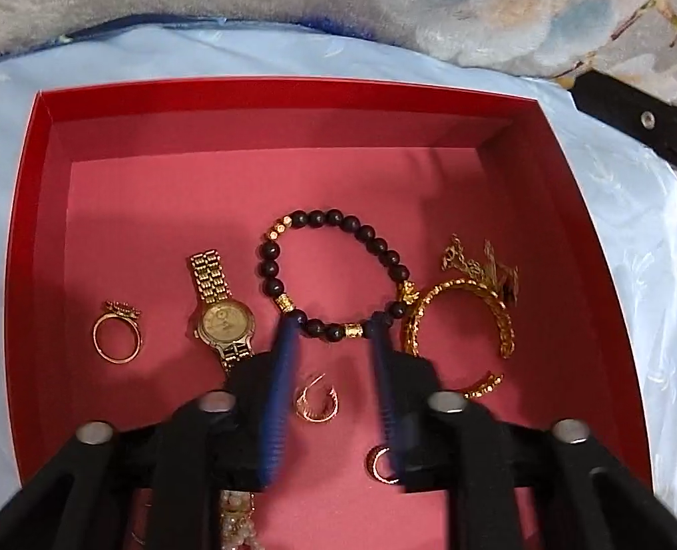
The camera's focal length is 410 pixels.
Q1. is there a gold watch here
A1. Yes

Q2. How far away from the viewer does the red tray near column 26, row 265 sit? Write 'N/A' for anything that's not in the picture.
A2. Roughly 4.2 inches

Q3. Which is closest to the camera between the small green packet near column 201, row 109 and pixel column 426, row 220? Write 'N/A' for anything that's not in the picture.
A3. N/A

